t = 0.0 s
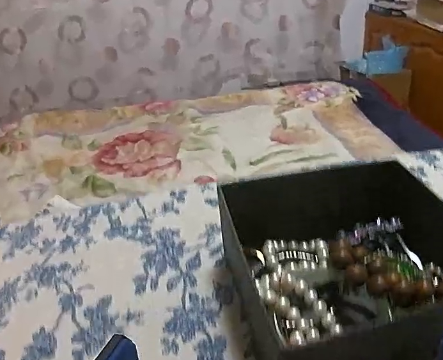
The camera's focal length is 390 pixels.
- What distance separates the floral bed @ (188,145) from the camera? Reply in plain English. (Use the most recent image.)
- The estimated depth of the floral bed @ (188,145) from the camera is 1.097 m.
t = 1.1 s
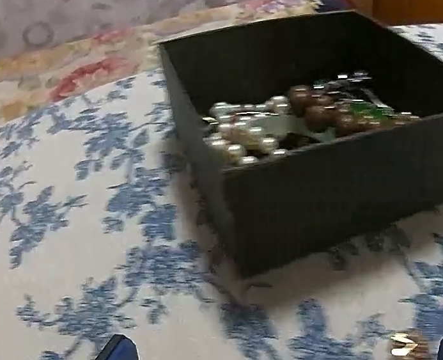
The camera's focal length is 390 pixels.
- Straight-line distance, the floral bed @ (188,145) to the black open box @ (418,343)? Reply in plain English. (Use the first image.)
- The Euclidean distance from the floral bed @ (188,145) to the black open box @ (418,343) measures 0.973 m.
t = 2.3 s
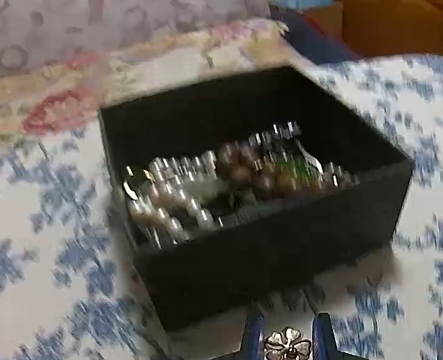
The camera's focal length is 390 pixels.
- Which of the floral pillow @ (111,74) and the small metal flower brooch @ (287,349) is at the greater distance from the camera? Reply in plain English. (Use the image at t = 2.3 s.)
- Between the floral pillow @ (111,74) and the small metal flower brooch @ (287,349), the more distant from the lens is the floral pillow.
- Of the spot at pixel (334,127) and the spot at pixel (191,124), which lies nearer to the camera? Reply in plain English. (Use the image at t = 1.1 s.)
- Comparing the spot at pixel (334,127) with the spot at pixel (191,124), the nearer to the camera is the spot at pixel (191,124).
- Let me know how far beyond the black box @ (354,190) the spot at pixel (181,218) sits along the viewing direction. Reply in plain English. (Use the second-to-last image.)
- Depth-wise, the spot at pixel (181,218) exceeds the black box @ (354,190) by 0.045 m.
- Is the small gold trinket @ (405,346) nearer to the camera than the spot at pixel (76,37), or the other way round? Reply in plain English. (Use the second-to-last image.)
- Looking at the spot at pixel (76,37) and the small gold trinket @ (405,346), what sits nearer the lens is the small gold trinket @ (405,346).
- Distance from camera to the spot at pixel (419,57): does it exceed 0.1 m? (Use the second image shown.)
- yes
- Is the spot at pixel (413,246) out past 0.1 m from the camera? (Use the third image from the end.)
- yes
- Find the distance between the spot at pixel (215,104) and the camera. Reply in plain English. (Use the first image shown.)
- Seen from the camera, the spot at pixel (215,104) lies at a depth of 1.325 m.
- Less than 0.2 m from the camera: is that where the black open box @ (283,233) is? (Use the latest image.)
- yes
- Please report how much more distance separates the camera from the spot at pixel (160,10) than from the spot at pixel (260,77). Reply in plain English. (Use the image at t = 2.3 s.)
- The depth of the spot at pixel (160,10) minus the depth of the spot at pixel (260,77) comes out to 1.686 m.
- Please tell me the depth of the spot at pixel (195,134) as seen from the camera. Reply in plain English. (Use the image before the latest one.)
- The photo places the spot at pixel (195,134) at a depth of 0.153 m.
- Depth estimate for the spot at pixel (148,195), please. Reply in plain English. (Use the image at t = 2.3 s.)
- The camera sees the spot at pixel (148,195) at a depth of 0.207 m.
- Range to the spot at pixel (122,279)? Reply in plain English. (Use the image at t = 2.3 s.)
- The spot at pixel (122,279) sits 0.196 m from the camera.
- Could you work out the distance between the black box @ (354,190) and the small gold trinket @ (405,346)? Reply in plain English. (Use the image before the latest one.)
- The segment joining the black box @ (354,190) and the small gold trinket @ (405,346) has a length of 0.062 m.
